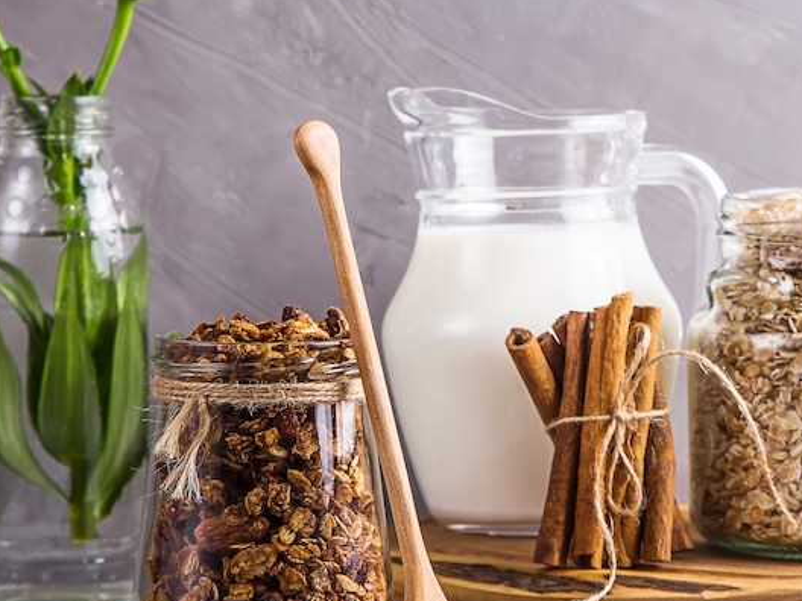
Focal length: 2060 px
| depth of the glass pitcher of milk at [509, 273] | 0.68 m. |
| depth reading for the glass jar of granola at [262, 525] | 0.57 m. |
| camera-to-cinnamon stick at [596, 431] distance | 0.65 m. |
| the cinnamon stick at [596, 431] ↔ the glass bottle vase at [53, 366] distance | 0.19 m. |
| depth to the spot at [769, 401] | 0.65 m. |
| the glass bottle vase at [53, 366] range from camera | 0.70 m. |
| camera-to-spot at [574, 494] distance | 0.66 m. |
